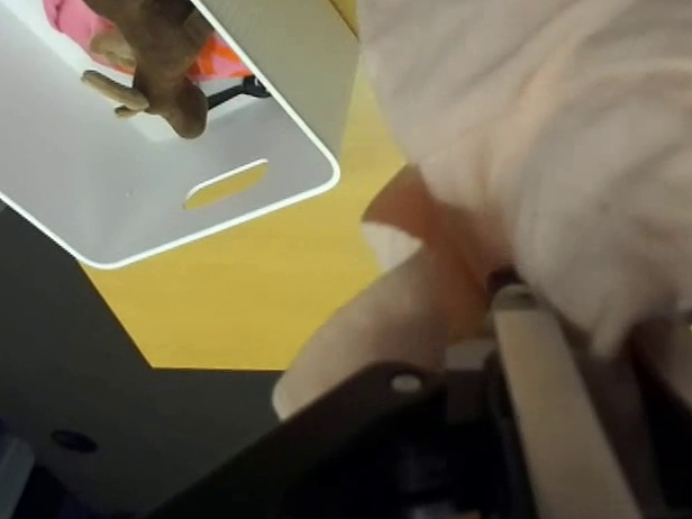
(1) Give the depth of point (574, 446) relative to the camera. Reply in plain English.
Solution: Point (574, 446) sits about 95 millimetres away.
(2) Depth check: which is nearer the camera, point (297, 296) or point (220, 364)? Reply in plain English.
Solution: Point (297, 296) is closer to the camera.
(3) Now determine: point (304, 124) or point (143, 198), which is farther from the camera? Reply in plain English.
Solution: Point (143, 198) lies farther out.
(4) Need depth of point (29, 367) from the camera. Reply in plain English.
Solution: Maybe 2885 millimetres.
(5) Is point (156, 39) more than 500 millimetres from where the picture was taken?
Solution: yes
